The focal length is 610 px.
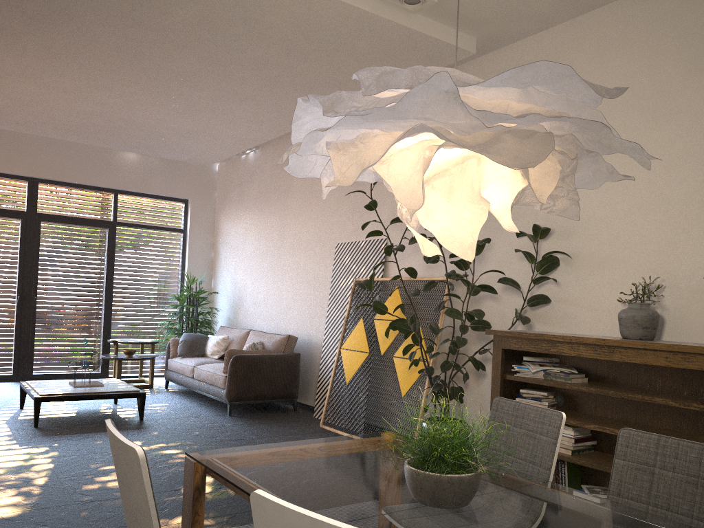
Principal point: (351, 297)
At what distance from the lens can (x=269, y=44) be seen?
16.5ft

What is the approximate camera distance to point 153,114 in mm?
7113

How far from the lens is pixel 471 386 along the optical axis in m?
5.28

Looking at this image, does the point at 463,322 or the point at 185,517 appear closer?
the point at 185,517

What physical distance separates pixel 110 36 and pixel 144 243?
503cm

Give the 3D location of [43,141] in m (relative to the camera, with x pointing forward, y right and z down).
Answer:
(8.68, -4.39, -2.23)

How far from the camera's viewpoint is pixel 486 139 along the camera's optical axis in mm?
1524

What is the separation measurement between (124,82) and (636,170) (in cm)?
481

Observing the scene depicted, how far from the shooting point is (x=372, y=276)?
544cm

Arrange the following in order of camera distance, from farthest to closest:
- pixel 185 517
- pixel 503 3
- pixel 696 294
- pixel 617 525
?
pixel 503 3
pixel 696 294
pixel 185 517
pixel 617 525

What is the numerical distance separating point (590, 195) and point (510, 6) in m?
1.51

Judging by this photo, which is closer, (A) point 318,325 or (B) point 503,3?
(B) point 503,3

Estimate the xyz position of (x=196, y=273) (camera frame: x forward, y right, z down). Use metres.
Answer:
(10.00, -2.56, -0.39)

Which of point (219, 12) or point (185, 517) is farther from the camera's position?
point (219, 12)

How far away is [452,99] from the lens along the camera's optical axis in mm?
1407

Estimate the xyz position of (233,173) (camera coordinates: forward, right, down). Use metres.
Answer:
(9.66, -1.88, -1.97)

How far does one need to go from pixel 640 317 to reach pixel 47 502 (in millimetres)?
3842

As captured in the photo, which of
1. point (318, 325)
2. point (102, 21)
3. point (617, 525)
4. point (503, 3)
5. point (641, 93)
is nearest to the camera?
point (617, 525)

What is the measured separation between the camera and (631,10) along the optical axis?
4216 millimetres

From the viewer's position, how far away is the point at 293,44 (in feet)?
16.4

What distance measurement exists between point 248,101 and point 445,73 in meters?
5.56

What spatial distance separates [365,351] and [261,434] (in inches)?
51.5

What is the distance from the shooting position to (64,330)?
356 inches
